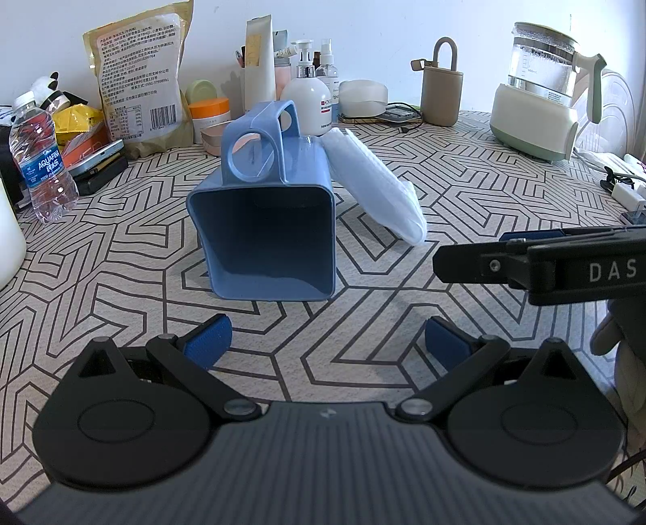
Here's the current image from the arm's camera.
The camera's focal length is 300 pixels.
If I'm looking through this camera, how far away is the spot at (250, 100)? Round it. Tell me briefly.
Answer:
Roughly 0.37 m from the viewpoint.
If I'm looking through this camera, how far away is the spot at (404, 322)? Round it. Tell me briefly.
Answer:
Roughly 0.16 m from the viewpoint.
If I'm looking through this camera, how far away is the spot at (288, 64)? Round it. Tell me briefly.
Answer:
Roughly 0.38 m from the viewpoint.
If I'm looking through this camera, how far away is the spot at (514, 49)? Round it. Tell me briefly.
Answer:
Roughly 0.35 m from the viewpoint.
If I'm looking through this camera, how far away is the spot at (456, 120)? Round it. Tell me briefly.
Answer:
Roughly 0.48 m from the viewpoint.
